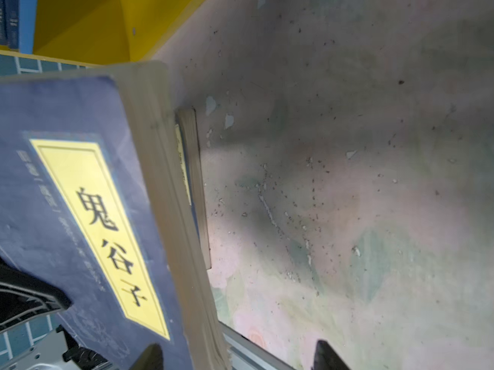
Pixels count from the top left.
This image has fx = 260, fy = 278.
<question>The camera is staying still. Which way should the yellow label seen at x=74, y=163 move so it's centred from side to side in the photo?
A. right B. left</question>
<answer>A. right</answer>
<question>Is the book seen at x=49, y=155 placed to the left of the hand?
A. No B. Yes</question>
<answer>B. Yes</answer>
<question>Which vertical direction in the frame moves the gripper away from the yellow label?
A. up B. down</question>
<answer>B. down</answer>
